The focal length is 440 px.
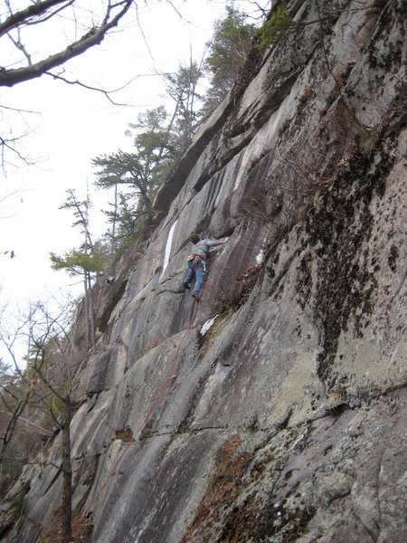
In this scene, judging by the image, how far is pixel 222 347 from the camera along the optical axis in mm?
6117

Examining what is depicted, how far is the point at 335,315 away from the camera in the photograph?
394 cm

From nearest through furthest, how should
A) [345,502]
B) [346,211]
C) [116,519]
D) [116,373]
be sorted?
1. [345,502]
2. [346,211]
3. [116,519]
4. [116,373]

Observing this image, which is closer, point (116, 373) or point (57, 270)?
point (116, 373)

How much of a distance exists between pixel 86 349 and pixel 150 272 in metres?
11.2

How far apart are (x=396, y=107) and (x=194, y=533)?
4691mm

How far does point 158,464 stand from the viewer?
19.1 feet

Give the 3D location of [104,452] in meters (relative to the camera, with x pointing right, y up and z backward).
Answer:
(-2.14, -3.90, -9.48)

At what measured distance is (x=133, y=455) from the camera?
23.9 ft

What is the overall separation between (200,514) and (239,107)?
1175 centimetres

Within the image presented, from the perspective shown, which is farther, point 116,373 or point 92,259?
point 92,259

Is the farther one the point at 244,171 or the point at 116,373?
the point at 116,373

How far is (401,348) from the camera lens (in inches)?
119

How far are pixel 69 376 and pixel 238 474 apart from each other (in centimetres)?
806

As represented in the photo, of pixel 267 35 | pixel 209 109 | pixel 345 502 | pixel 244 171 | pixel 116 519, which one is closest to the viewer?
pixel 345 502

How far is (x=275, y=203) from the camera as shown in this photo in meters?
8.23

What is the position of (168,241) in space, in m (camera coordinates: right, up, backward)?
(-1.23, 1.07, -15.45)

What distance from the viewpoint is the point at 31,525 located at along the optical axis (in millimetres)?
12125

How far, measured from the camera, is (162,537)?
4.57 metres

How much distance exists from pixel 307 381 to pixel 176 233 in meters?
11.3

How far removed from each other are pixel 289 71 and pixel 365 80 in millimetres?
4971

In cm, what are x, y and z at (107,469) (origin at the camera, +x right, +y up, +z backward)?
(-187, -384, -852)

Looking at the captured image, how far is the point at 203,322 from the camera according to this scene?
823 centimetres
